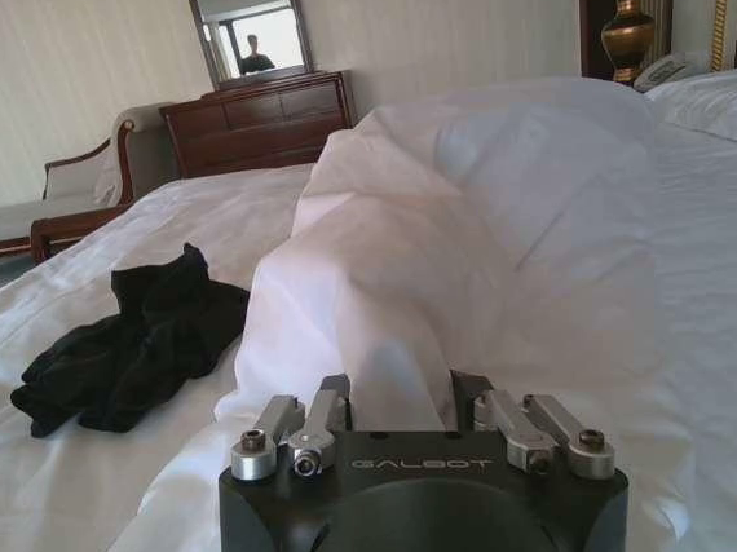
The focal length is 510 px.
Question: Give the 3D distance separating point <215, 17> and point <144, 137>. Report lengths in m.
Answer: 0.94

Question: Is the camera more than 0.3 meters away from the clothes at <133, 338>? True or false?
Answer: true

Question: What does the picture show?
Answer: A gripper holds white bedding on a bed with a black cloth lying on it, in a room with a sofa, a wooden dresser and a mirror.

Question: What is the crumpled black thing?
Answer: a piece of black cloth

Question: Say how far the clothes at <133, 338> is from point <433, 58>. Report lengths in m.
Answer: 3.22

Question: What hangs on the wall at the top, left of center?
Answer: a framed mirror

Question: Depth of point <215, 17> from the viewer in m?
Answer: 3.29

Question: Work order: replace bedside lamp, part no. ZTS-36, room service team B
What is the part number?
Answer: ZTS-36

